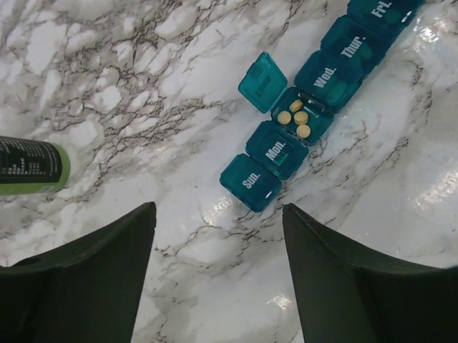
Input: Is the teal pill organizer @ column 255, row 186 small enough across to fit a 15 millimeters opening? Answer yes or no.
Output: no
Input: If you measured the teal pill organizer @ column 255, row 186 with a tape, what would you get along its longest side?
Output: I'd guess 40 millimeters.
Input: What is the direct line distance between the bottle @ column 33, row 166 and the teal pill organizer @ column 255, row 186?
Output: About 187 millimeters, straight-line.
